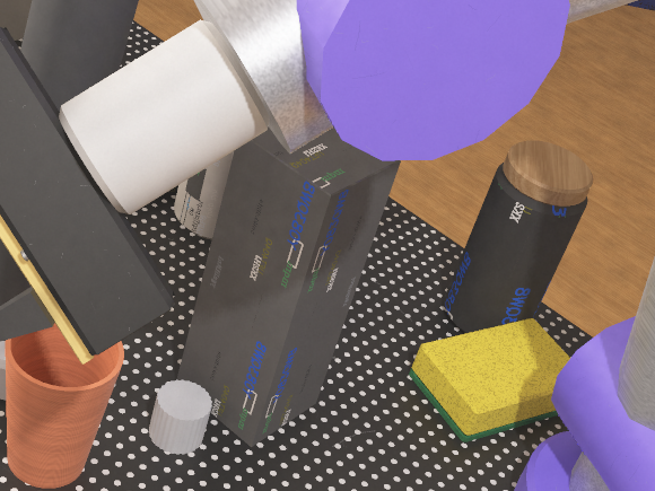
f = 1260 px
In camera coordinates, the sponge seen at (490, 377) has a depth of 89.7 cm.
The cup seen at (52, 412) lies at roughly 70.7 cm from the camera.
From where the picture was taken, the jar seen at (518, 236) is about 91.2 cm away.
